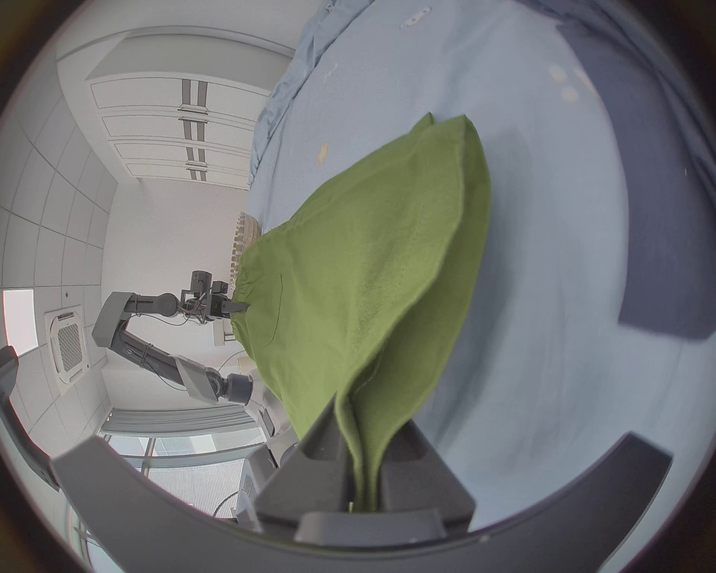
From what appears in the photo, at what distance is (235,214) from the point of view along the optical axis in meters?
2.353

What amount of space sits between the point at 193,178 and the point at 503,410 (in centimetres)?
294.3

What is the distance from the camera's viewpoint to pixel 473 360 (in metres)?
0.092

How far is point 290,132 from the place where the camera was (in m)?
0.433

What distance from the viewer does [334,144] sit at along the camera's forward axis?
226mm

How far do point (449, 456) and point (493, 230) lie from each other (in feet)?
0.456

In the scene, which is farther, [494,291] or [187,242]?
[187,242]

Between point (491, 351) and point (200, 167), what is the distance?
263.5 centimetres

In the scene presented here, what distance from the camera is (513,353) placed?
2.98 inches

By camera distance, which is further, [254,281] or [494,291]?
[254,281]

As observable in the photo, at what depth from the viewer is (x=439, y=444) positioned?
3.95 inches

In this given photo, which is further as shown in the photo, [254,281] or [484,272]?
[254,281]

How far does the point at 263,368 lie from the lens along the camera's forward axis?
0.283 m

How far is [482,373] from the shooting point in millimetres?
87

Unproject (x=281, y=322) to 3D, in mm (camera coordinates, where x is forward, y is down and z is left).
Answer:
(278, 52, 113)

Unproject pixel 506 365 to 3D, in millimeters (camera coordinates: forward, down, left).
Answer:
(78, 39, -75)

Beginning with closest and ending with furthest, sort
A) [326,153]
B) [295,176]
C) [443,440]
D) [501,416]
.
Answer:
[501,416]
[443,440]
[326,153]
[295,176]

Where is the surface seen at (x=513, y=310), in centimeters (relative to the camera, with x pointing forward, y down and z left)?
(7.8, 1.1, -7.6)

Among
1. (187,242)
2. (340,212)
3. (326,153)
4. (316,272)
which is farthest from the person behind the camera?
(187,242)

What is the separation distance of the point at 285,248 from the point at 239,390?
42.1 cm

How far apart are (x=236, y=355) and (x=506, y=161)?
404.9 centimetres

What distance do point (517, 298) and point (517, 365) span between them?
1.29 inches

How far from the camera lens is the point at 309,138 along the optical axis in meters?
0.306
